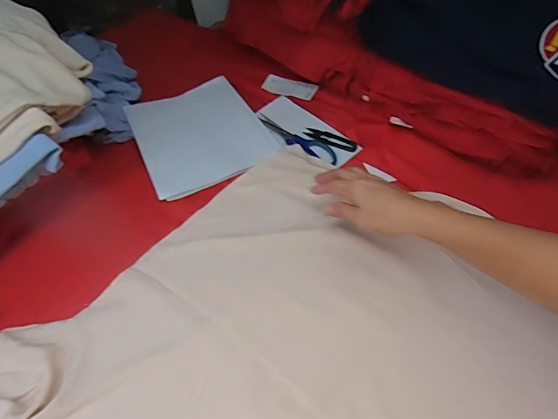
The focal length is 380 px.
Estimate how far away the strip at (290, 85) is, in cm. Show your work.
Edges: (263, 82), (315, 94)
Actual size ≈ 10.7 cm
Size in the image = √((315 - 263)² + (94 - 82)²) = 53 px
Distance = focal length × actual size / size in the image = 380 × 10.7 / 53 = 76.7 cm
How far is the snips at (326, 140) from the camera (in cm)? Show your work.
Edges: (305, 128), (357, 146)
Actual size ≈ 9.5 cm
Size in the image = √((357 - 305)² + (146 - 128)²) = 55 px
Distance = focal length × actual size / size in the image = 380 × 9.5 / 55 = 65.6 cm
